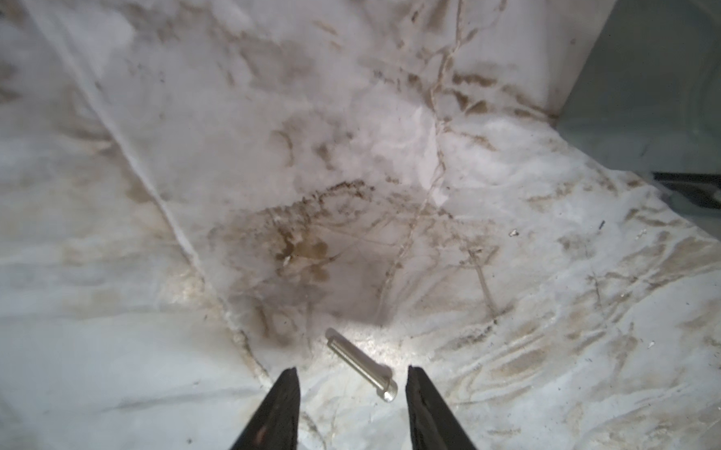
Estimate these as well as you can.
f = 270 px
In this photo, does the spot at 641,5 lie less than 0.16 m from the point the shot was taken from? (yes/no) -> yes
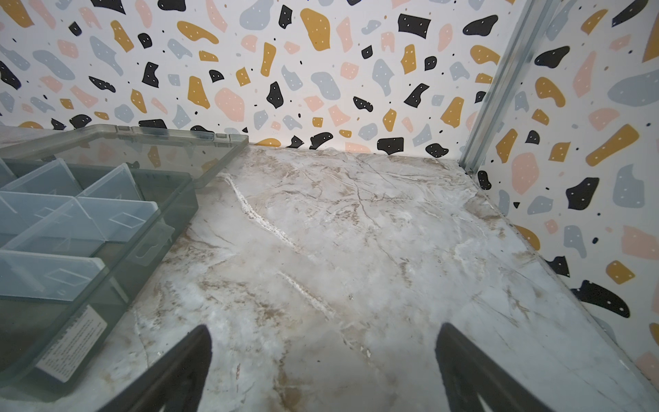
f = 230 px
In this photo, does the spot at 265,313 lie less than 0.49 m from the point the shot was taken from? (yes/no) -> yes
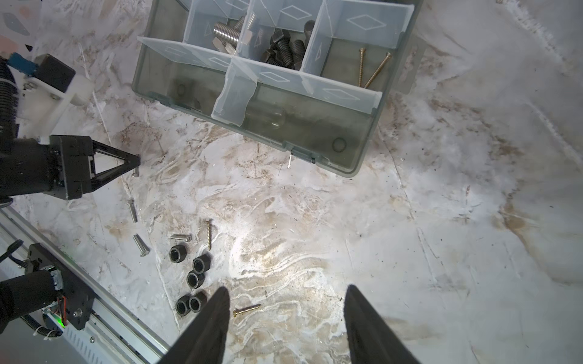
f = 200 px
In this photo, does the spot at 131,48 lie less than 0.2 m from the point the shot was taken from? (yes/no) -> no
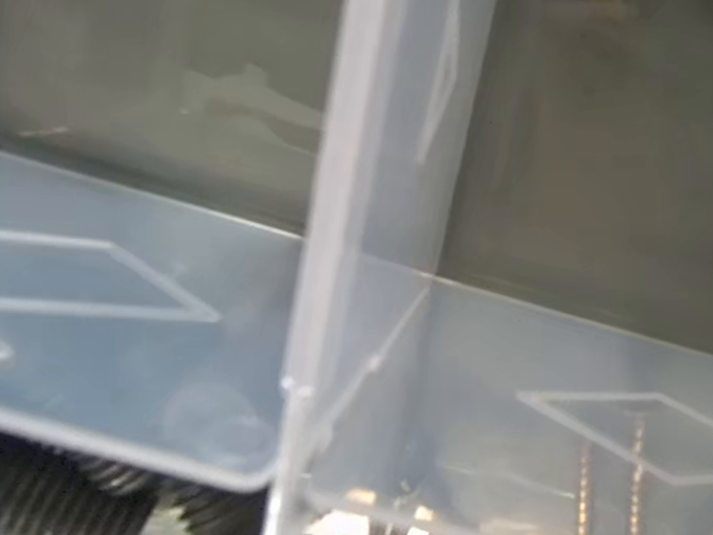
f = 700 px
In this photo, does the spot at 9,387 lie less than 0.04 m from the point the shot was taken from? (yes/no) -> no
